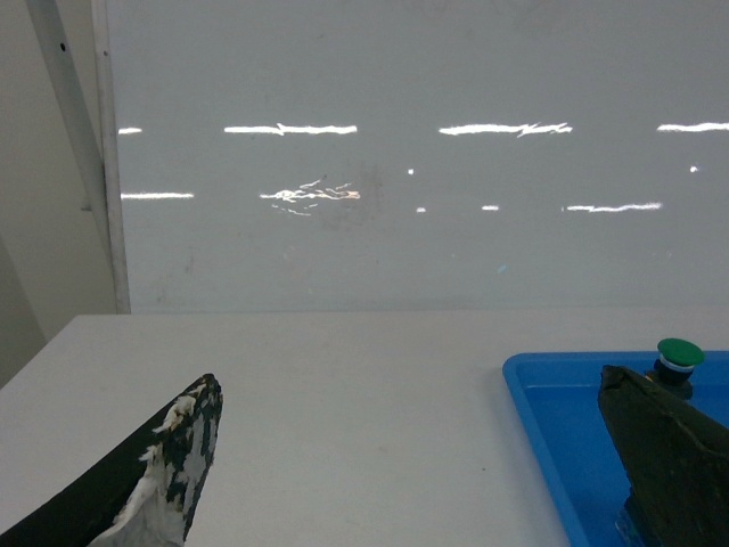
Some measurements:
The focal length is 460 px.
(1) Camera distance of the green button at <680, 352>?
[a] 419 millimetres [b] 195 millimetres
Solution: [a] 419 millimetres
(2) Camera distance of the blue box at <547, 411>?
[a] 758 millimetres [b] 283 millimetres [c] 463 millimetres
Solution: [c] 463 millimetres
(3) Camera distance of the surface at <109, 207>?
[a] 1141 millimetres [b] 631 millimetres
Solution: [b] 631 millimetres
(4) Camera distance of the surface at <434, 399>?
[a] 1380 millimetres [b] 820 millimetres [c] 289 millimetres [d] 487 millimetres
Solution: [d] 487 millimetres
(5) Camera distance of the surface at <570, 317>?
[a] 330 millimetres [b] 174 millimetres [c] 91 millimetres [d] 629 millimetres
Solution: [d] 629 millimetres
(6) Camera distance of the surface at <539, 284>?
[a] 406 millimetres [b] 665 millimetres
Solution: [b] 665 millimetres
